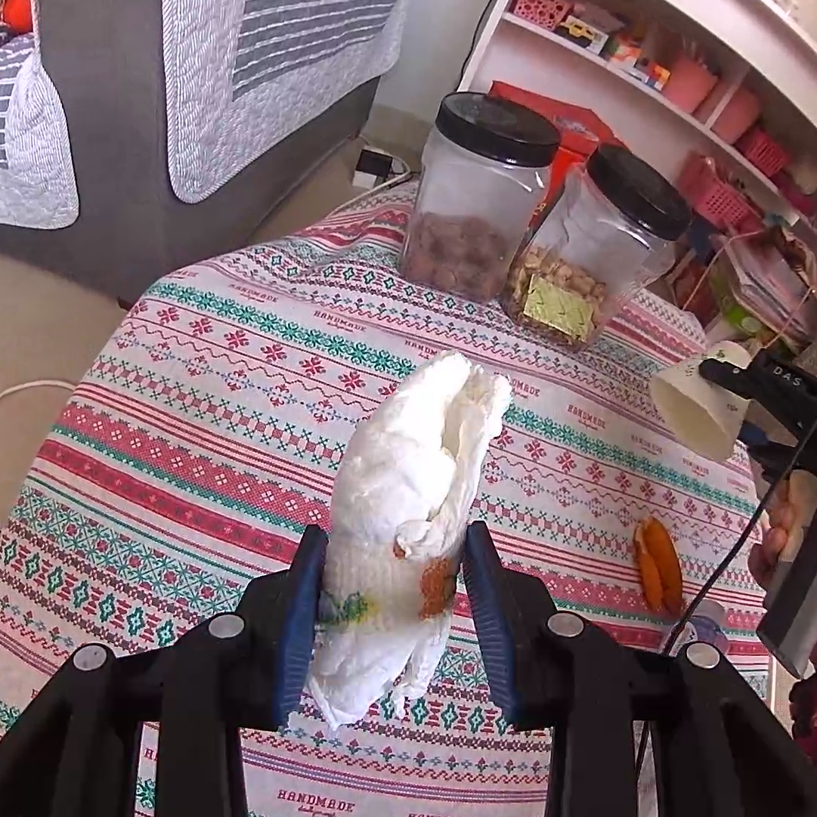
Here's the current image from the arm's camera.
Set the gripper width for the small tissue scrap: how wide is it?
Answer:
roughly 3.3 centimetres
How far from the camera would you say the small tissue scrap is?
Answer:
It's 10.8 centimetres away.
